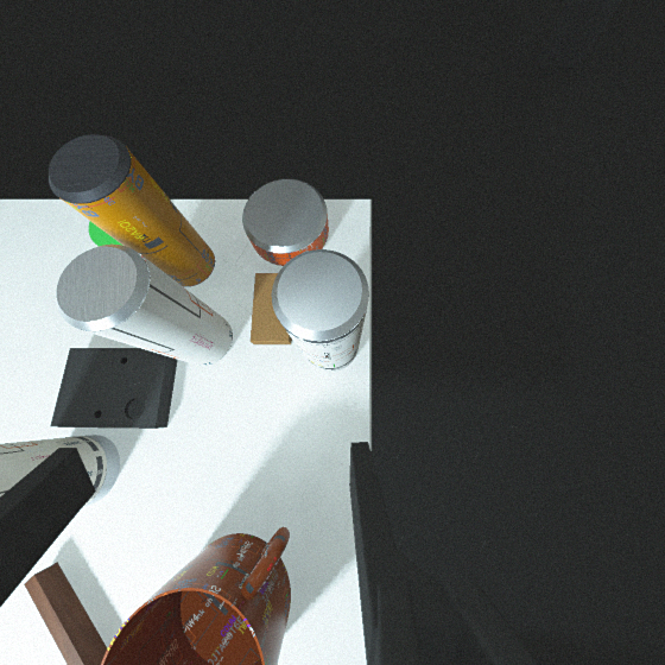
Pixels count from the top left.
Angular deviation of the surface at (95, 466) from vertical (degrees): 0
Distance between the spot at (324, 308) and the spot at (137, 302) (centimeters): 10
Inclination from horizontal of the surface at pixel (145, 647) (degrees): 89
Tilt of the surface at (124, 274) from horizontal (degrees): 0
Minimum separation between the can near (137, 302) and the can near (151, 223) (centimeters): 3
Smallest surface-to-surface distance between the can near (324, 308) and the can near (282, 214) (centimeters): 6
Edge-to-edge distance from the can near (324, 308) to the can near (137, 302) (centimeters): 7
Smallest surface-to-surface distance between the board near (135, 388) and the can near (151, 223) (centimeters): 7
